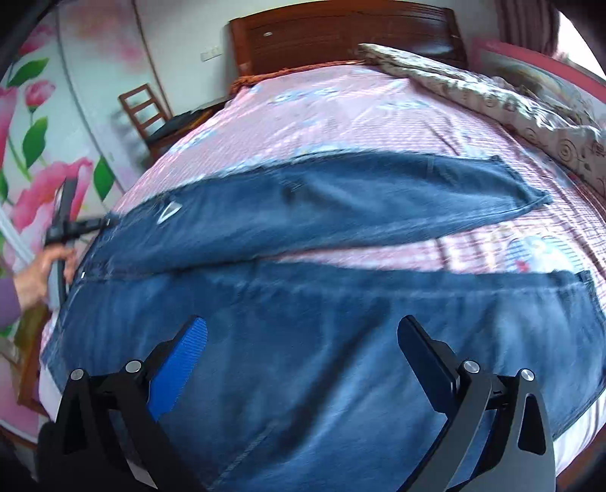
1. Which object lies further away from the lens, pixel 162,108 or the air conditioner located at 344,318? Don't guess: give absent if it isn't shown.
absent
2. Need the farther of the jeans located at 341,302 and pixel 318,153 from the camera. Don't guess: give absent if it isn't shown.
Pixel 318,153 is further.
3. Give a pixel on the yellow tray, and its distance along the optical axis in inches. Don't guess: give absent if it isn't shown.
absent
